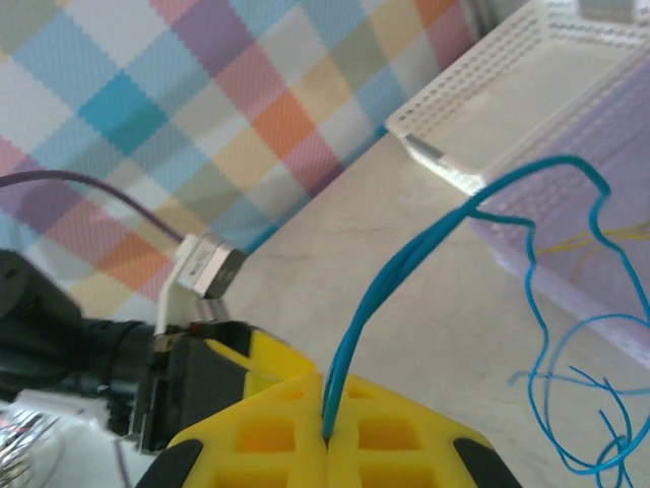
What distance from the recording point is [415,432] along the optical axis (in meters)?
0.07

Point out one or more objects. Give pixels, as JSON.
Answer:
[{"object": "blue cable", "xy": [404, 271]}]

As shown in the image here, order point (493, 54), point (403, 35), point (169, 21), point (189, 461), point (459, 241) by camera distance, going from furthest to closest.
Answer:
point (403, 35) → point (493, 54) → point (169, 21) → point (459, 241) → point (189, 461)

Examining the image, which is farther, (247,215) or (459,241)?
(247,215)

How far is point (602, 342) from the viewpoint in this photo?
1.151 ft

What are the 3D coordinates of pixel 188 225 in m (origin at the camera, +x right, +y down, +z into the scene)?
(-0.228, -0.035, 0.689)

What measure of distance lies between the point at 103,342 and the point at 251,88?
0.48m

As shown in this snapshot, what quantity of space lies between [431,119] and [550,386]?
0.41 metres

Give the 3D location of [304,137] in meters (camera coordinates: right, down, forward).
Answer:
(-0.029, -0.191, 0.708)

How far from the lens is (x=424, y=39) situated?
28.27 inches

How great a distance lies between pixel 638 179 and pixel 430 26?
0.46m

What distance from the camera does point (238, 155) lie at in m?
0.67

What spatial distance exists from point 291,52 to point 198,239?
46.6 centimetres

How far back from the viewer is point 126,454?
0.59m

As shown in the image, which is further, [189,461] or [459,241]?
[459,241]

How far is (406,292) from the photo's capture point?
49.4 centimetres

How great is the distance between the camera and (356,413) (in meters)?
0.07

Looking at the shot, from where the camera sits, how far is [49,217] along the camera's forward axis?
58.8cm
